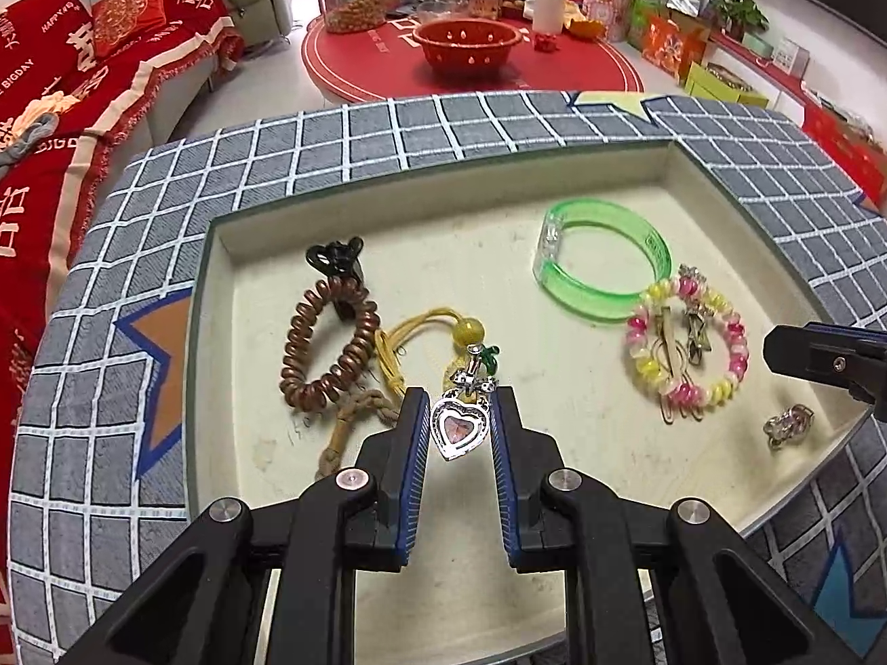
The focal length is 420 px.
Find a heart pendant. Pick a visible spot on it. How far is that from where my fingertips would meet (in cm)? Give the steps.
Where the fingertips would meet: pixel (459, 401), depth ≈ 13.1 cm
Heart pendant: pixel (457, 426), depth ≈ 12.3 cm
Ahead = object depth - fingertip depth = 12.3 - 13.1 = -0.8 cm
Right of the fingertips ≈ -0.1 cm
Down from the fingertips ≈ 0.6 cm
Distance = sqrt(ahead^2 + right^2 + down^2) = sqrt((-0.8)^2 + (-0.1)^2 + 0.6^2) = 1.0 cm
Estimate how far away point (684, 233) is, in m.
0.23
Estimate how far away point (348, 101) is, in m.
0.59
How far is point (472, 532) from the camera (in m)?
0.13
